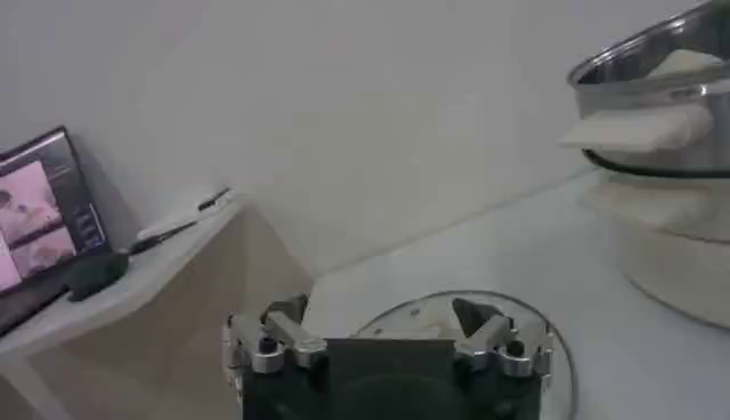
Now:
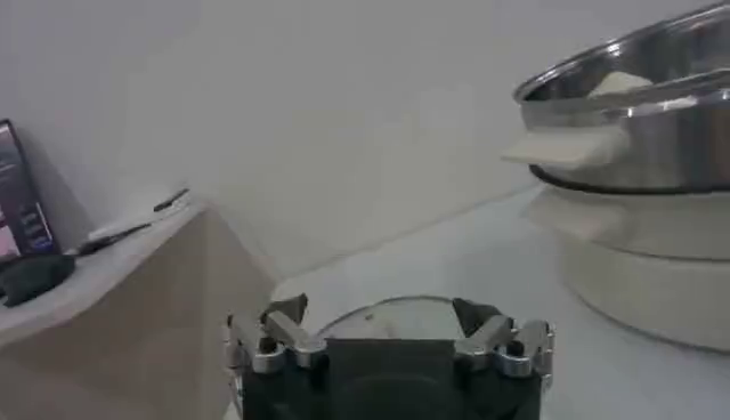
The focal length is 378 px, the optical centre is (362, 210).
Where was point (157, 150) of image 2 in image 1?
[199, 150]
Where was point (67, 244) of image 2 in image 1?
[119, 244]
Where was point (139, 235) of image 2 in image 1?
[185, 234]
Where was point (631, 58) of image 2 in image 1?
[697, 34]
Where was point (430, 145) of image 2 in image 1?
[469, 137]
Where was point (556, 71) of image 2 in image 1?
[611, 52]
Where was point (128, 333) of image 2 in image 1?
[174, 329]
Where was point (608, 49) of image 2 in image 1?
[671, 25]
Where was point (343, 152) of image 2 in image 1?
[381, 147]
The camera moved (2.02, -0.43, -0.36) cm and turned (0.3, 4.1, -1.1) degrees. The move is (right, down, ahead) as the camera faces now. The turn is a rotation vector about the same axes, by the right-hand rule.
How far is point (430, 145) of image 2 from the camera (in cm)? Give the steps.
Match in image 1: (469, 137)
Lens distortion: small
Without the rotation = (469, 137) rotated by (-0.3, -4.1, 1.1) degrees = (442, 142)
Disparity in x = 442 - 430 = 12 px
Pixels from centre = 442 - 362 = 80 px
Depth = (focal length * move right - pixels from centre * move ahead) / disparity = (378 * 2.02 - 80 * (-0.36)) / 12 = (763.56 - (-28.8)) / 12 = 792.36 / 12 = 66.0 cm
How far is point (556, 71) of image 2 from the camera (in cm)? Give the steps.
Match in image 1: (611, 52)
Lens distortion: small
Without the rotation = (611, 52) rotated by (-0.3, -4.1, 1.1) degrees = (576, 65)
Disparity in x = 576 - 556 = 20 px
Pixels from centre = 576 - 362 = 214 px
Depth = (focal length * move right - pixels from centre * move ahead) / disparity = (378 * 2.02 - 214 * (-0.36)) / 20 = (763.56 - (-77.04)) / 20 = 840.6 / 20 = 42.0 cm
